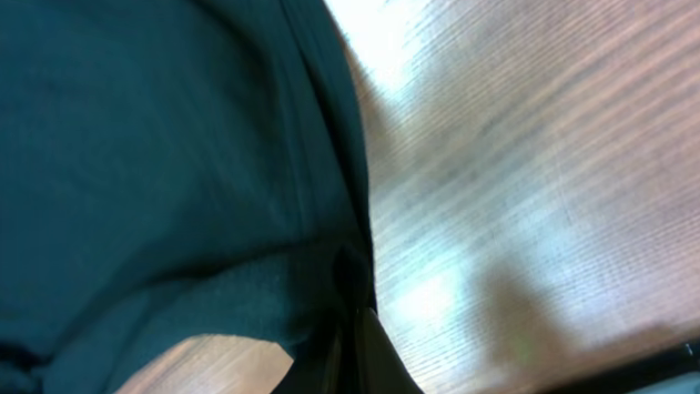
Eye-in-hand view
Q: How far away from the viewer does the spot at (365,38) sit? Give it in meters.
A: 0.21
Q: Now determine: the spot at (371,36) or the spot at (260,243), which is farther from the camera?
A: spot at (260,243)
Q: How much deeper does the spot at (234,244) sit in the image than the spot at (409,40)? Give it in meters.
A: 0.06
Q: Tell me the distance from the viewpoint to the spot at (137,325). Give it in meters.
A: 0.30
